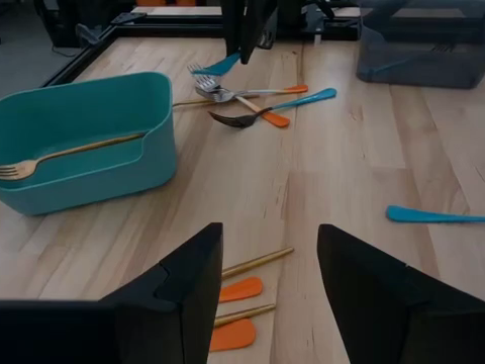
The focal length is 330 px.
Between the gold fork located at (11, 172) and the gold utensil located at (247, 266), which would max() with key set to pixel x return, the gold fork located at (11, 172) or the gold utensil located at (247, 266)?
Answer: The gold utensil
For someone standing across from the camera and looking straight back at it, is the gold fork located at (11, 172) to the right or left of the gold utensil located at (247, 266)?
Answer: Right
